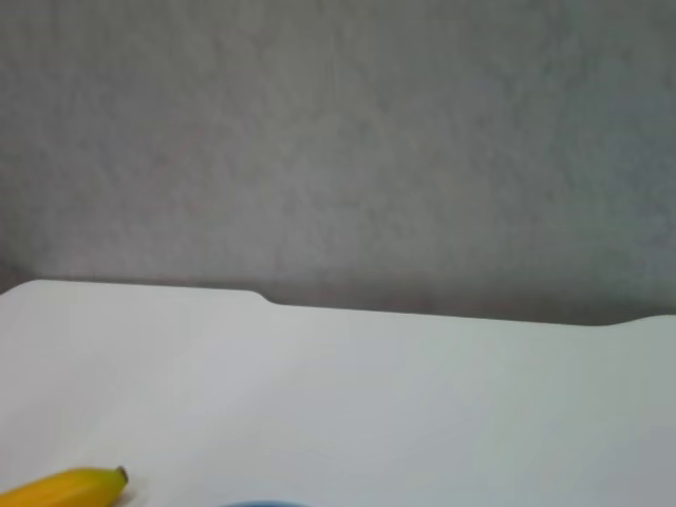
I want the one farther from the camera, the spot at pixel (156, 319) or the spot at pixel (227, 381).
The spot at pixel (156, 319).
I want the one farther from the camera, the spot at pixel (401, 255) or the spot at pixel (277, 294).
The spot at pixel (277, 294).
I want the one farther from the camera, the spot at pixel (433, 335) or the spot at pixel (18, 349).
The spot at pixel (18, 349).
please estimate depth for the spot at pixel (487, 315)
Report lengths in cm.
59.9 cm.
